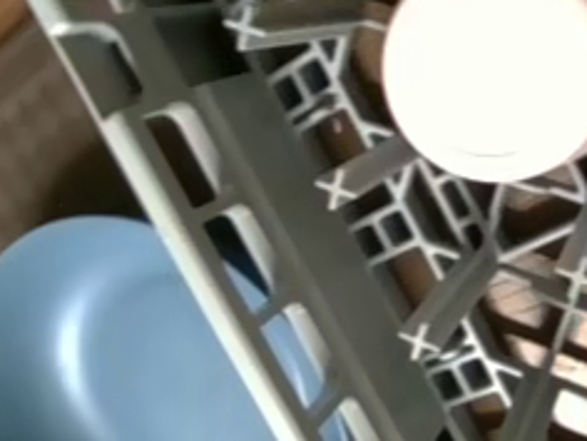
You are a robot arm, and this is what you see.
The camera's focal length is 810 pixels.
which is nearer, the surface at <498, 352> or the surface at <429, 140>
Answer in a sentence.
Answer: The surface at <429, 140> is in front.
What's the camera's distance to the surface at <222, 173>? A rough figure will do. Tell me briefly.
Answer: Looks like 29cm.
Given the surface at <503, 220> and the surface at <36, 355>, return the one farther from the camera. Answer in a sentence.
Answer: The farther one is the surface at <36, 355>.
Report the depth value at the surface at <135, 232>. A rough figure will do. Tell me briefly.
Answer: Somewhere near 35cm.
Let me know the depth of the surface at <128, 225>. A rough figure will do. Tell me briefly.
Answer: Roughly 33cm.
